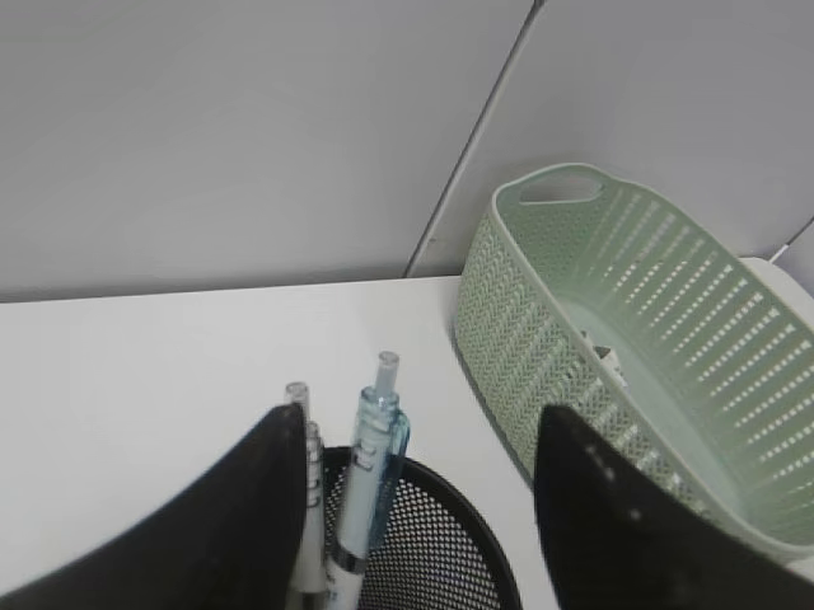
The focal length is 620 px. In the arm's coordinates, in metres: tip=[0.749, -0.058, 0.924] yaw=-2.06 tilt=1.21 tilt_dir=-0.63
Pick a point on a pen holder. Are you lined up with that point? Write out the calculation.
Pen holder: pixel (473, 540)
Where the gripper would land if lowered straight down: (324, 581)
Offset right in the picture ≈ 0.039 m
Offset up in the picture ≈ 0.013 m
Picture right, in the arm's axes = (cos(yaw), sin(yaw)) = (cos(-2.06), sin(-2.06)) = (-0.470, -0.883)
Picture up, in the arm's axes = (-sin(yaw), cos(yaw)) = (0.883, -0.470)
Move = offset right × picture right + offset up × picture up = 0.039 × (-0.470, -0.883) + 0.013 × (0.883, -0.470) = (-0.007, -0.041) m
Target = tip + move = (0.749, -0.058) + (-0.007, -0.041) = (0.742, -0.099) m
Distance to move = √((-0.007)² + (-0.041)²) = 0.042 m
Lined up (within 0.02 m)? 0.042 ≥ 0.02, so no
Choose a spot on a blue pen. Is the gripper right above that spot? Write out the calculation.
Blue pen: pixel (372, 463)
Where the gripper would land if lowered straight down: (324, 581)
Offset right in the picture ≈ 0.001 m
Offset up in the picture ≈ 0.017 m
Picture right, in the arm's axes = (cos(yaw), sin(yaw)) = (cos(-2.06), sin(-2.06)) = (-0.470, -0.883)
Picture up, in the arm's axes = (-sin(yaw), cos(yaw)) = (0.883, -0.470)
Move = offset right × picture right + offset up × picture up = 0.001 × (-0.470, -0.883) + 0.017 × (0.883, -0.470) = (0.015, -0.009) m
Target = tip + move = (0.749, -0.058) + (0.015, -0.009) = (0.764, -0.067) m
Distance to move = √(0.015² + (-0.009)²) = 0.017 m
Lined up (within 0.02 m)? 0.017 < 0.02, so yes
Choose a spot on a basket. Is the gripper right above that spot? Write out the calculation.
Basket: pixel (599, 305)
Where the gripper would land if lowered straight down: (324, 581)
Offset right in the picture ≈ 0.183 m
Offset up in the picture ≈ 0.229 m
Picture right, in the arm's axes = (cos(yaw), sin(yaw)) = (cos(-2.06), sin(-2.06)) = (-0.470, -0.883)
Picture up, in the arm's axes = (-sin(yaw), cos(yaw)) = (0.883, -0.470)
Move = offset right × picture right + offset up × picture up = 0.183 × (-0.470, -0.883) + 0.229 × (0.883, -0.470) = (0.116, -0.269) m
Target = tip + move = (0.749, -0.058) + (0.116, -0.269) = (0.865, -0.327) m
Distance to move = √(0.116² + (-0.269)²) = 0.293 m
Lined up (within 0.02 m)? 0.293 ≥ 0.02, so no
